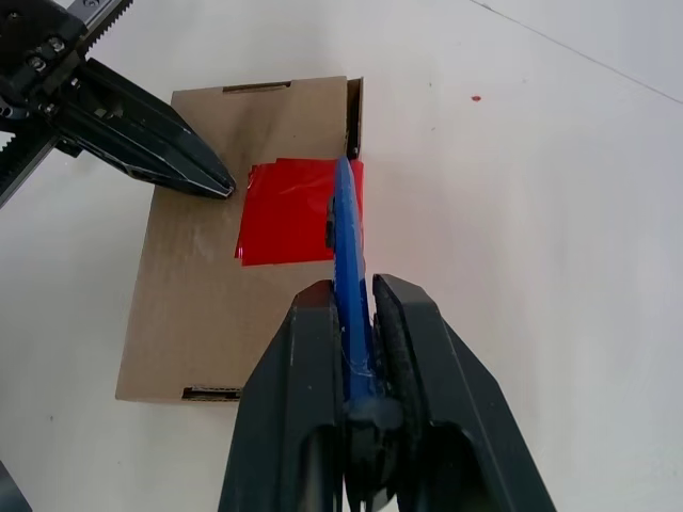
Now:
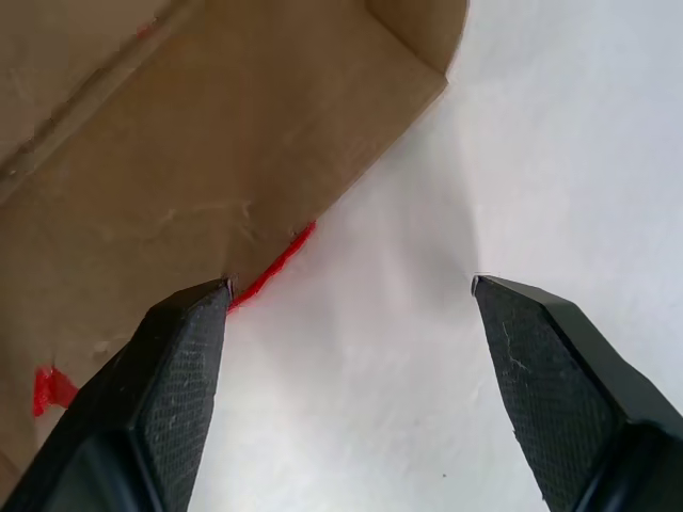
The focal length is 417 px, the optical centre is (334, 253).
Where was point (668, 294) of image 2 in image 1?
out of view
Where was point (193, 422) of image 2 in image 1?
on the gripper
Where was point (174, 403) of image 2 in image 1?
on the gripper
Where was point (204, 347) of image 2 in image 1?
on the gripper
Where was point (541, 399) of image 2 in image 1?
on the gripper
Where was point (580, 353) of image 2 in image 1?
on the gripper
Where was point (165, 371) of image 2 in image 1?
on the gripper
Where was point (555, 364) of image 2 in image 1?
on the gripper
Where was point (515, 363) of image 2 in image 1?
on the gripper
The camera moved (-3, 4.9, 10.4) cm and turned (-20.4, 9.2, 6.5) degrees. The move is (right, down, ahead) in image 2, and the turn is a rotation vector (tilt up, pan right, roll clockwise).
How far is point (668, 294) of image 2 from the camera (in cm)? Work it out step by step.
Same point in image 1: out of view, so can't triangulate
Depth ≈ 11.3 cm
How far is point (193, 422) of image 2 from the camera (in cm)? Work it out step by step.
Same point in image 1: it moves with the camera, so can't triangulate
Depth ≈ 7.2 cm
